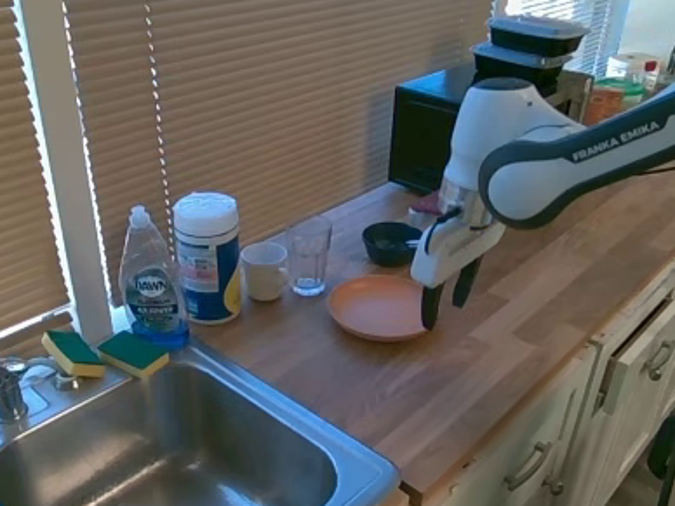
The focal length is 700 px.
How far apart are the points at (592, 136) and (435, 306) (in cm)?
33.6
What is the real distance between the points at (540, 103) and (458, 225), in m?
0.176
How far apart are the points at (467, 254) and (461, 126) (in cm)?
18.4
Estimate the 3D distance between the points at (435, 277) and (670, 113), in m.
0.331
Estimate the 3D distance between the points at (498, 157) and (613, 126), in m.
0.118
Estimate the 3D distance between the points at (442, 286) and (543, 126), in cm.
24.8
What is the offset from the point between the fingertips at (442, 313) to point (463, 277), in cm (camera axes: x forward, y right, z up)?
-0.1, 3.1, 5.4
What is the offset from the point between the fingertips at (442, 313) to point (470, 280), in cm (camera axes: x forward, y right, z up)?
-0.6, 3.9, 4.9
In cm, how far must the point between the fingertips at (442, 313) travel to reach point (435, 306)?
7.0
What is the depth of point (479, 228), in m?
0.919
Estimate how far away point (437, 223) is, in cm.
87.4
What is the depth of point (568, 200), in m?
0.735
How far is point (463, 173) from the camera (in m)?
0.878
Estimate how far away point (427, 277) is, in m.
0.902
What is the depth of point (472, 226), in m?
0.918
